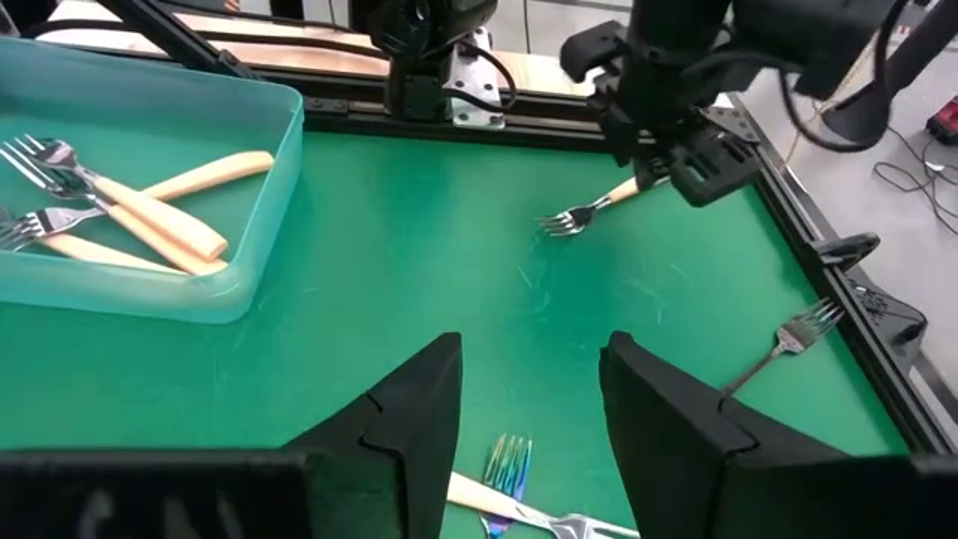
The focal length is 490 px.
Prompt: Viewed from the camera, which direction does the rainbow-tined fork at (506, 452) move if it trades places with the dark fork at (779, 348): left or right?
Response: Right

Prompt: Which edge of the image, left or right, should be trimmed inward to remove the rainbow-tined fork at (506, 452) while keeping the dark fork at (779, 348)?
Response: Left

